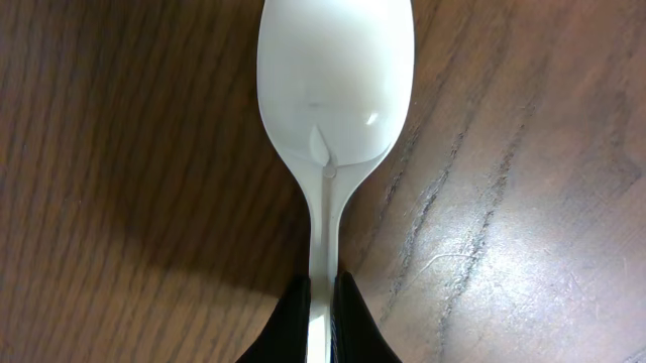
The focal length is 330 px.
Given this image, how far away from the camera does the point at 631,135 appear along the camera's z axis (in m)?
0.077

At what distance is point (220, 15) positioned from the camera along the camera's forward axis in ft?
0.250

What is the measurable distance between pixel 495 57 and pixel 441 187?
0.106 ft

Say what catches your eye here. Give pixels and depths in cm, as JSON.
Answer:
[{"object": "white spoon", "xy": [335, 81], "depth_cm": 7.5}]

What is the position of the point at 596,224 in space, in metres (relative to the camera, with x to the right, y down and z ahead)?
(0.071, 0.011, 0.084)

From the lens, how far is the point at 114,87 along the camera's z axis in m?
0.083

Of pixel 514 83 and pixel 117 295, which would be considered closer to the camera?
pixel 514 83

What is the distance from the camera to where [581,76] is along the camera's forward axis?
74 millimetres

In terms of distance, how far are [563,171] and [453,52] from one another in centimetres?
4.1

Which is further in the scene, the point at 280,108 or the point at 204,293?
the point at 204,293

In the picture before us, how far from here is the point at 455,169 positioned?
0.271 ft

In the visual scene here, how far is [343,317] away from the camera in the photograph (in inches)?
2.78

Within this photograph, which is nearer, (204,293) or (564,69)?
(564,69)

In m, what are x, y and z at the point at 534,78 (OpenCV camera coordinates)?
(0.050, -0.024, 0.075)

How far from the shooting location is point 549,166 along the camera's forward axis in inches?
3.17

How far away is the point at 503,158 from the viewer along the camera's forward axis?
3.19 inches

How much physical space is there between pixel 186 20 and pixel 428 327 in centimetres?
10.6

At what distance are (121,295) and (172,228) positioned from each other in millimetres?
31
